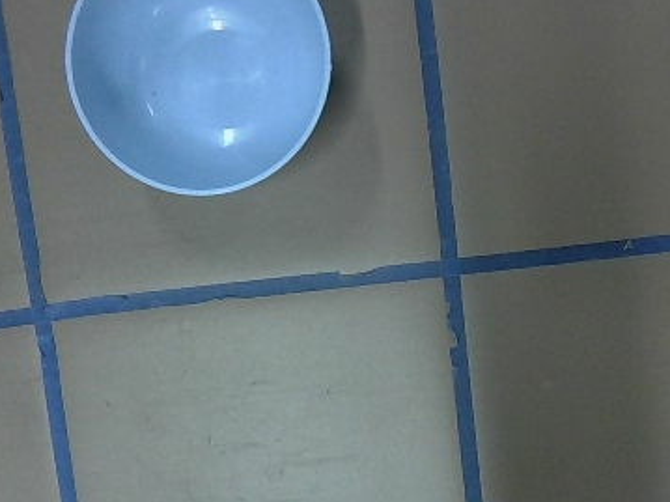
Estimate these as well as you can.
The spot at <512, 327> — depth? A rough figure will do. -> approx. 19 inches
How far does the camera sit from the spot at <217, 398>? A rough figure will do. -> approx. 20 inches
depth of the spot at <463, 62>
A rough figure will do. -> approx. 20 inches
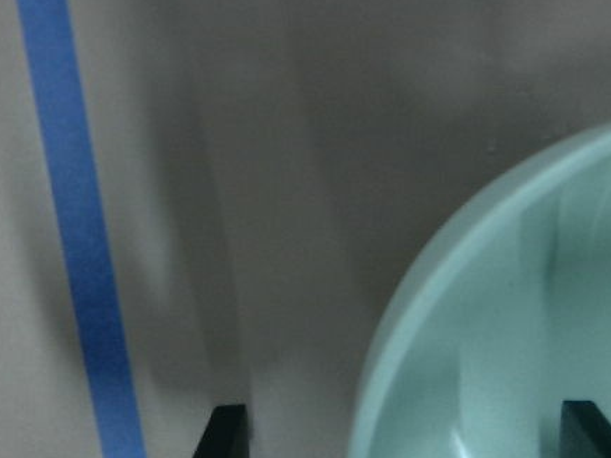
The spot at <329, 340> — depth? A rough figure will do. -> approx. 6 inches
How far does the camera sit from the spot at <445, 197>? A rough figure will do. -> approx. 6 inches
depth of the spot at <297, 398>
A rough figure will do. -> approx. 6 inches
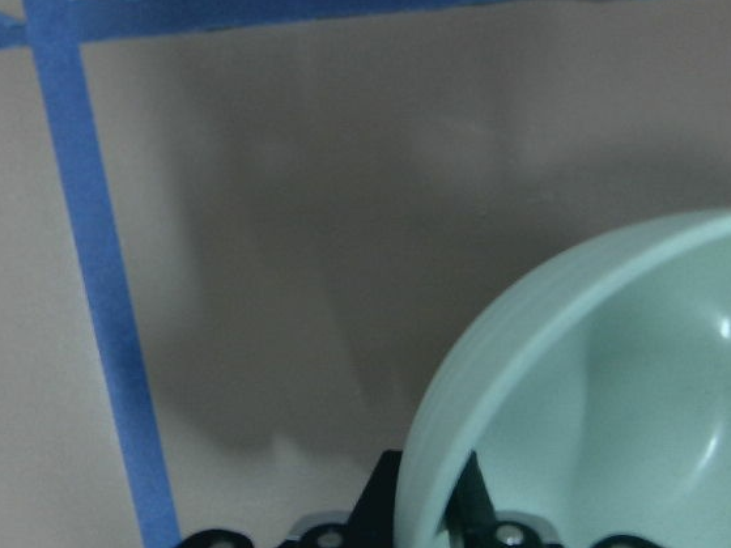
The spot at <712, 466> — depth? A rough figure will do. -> approx. 6 inches
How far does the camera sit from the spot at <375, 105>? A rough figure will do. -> approx. 6 inches
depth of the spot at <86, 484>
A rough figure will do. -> approx. 6 inches
